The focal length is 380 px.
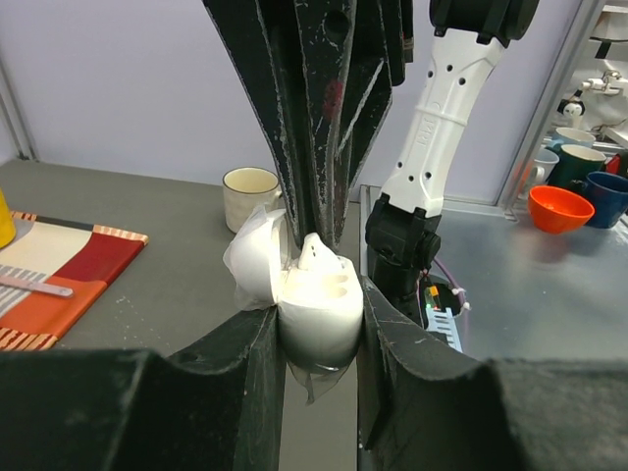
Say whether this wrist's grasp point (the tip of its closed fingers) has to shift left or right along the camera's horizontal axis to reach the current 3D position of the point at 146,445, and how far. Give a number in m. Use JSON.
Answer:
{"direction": "left", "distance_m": 0.017}

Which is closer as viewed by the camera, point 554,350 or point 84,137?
point 554,350

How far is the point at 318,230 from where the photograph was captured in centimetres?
14.5

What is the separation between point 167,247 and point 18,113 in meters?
0.504

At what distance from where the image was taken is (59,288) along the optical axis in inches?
19.13

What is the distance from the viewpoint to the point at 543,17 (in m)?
0.604

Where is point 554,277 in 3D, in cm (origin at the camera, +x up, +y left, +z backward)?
(-6.7, -38.5, -61.9)

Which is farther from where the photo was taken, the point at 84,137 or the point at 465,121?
the point at 84,137

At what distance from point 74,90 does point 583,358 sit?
0.970 m

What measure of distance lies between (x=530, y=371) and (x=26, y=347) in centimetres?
52.6

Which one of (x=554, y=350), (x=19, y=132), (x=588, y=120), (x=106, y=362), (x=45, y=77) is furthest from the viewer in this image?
(x=588, y=120)

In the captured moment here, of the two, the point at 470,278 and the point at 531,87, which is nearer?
the point at 470,278

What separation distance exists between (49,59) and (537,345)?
95.4 centimetres

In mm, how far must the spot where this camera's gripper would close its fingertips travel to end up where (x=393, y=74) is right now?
96

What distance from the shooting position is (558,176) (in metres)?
0.788

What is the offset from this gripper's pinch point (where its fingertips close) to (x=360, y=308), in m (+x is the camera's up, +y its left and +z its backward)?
(-0.002, -0.011, 0.040)

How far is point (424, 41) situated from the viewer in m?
0.644

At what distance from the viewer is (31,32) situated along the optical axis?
69.3 cm

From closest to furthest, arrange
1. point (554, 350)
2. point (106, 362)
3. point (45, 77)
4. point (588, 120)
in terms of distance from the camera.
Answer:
point (106, 362)
point (554, 350)
point (45, 77)
point (588, 120)

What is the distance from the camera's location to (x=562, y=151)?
78.7cm

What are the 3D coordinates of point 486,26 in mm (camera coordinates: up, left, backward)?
(201, -160, -364)

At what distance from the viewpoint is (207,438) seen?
0.053m

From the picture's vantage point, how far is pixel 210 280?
541mm

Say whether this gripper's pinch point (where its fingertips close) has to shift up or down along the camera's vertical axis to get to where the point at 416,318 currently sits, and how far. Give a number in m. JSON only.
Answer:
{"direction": "down", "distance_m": 0.090}

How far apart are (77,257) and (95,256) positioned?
2.6cm

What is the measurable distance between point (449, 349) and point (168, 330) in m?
0.447

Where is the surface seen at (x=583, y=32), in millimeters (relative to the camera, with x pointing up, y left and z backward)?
(323, -421, -603)
